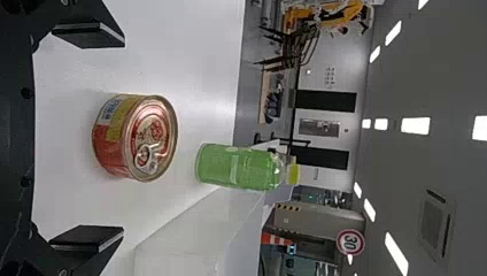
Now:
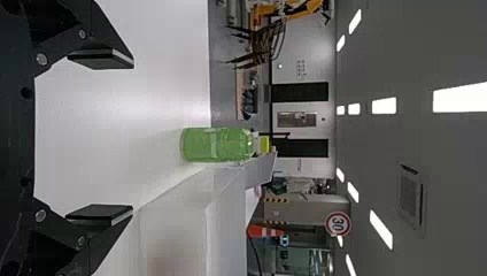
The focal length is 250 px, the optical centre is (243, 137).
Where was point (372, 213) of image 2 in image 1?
[388, 235]
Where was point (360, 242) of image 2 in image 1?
[371, 262]
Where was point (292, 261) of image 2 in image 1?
[297, 271]
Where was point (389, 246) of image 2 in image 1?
[404, 274]
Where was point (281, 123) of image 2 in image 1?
[303, 130]
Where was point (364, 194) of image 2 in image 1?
[381, 215]
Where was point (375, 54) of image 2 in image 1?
[411, 69]
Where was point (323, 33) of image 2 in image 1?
[358, 42]
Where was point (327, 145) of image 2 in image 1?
[348, 158]
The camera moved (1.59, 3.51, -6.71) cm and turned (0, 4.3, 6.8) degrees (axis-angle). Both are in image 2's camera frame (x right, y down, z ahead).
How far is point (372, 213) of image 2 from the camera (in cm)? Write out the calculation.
Match in image 1: (388, 235)
Lens distortion: small
Corrected for the turn = (388, 235) rotated by (0, -4.3, -6.8) degrees = (374, 215)
Parallax in x = 374 − 372 = 2 px, too small to triangulate
Depth by eye ≈ 547.9 cm
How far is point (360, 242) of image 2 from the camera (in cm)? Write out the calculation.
Match in image 1: (371, 262)
Lens distortion: small
Corrected for the turn = (371, 262) rotated by (0, -4.3, -6.8) degrees = (361, 243)
Parallax in x = 361 − 360 = 1 px, too small to triangulate
Depth by eye ≈ 663.4 cm
